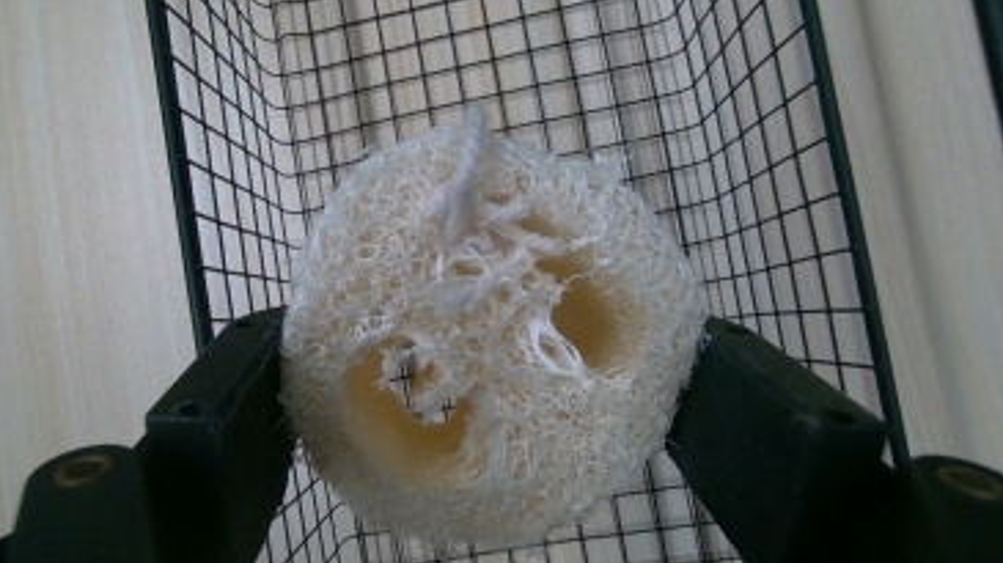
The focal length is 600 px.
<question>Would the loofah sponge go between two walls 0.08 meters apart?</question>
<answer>yes</answer>
